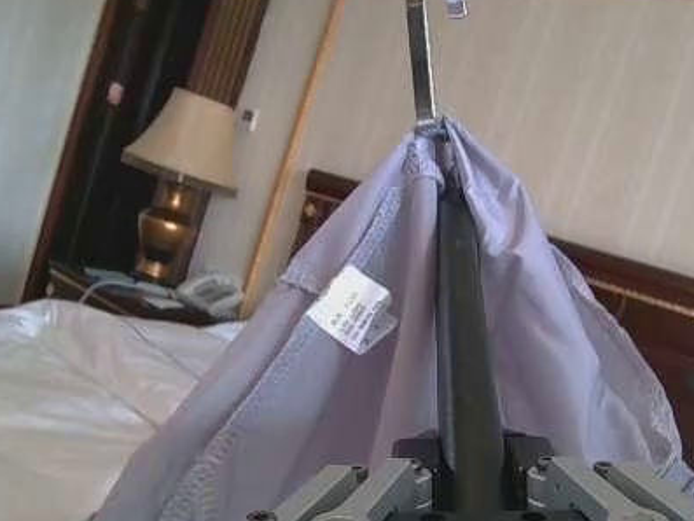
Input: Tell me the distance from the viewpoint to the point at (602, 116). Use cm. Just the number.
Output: 197.7
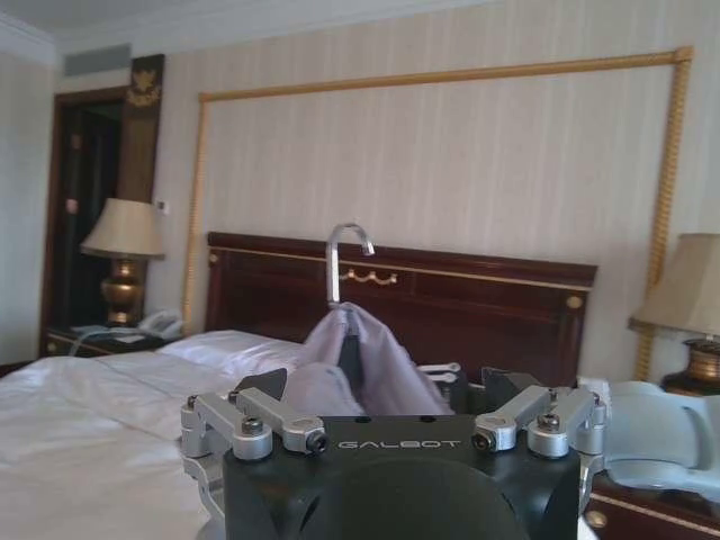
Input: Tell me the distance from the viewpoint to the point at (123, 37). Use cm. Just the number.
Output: 293.0
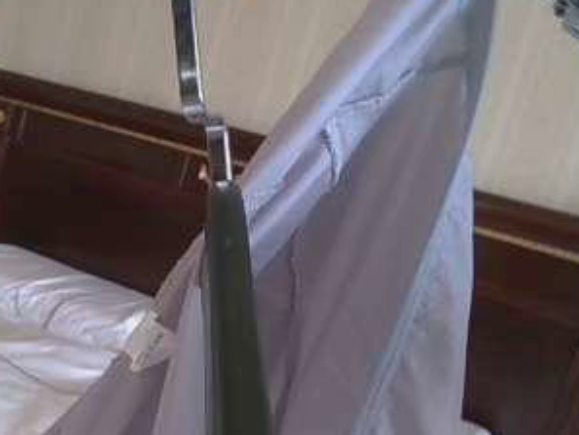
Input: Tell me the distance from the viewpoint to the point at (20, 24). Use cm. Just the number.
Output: 248.7
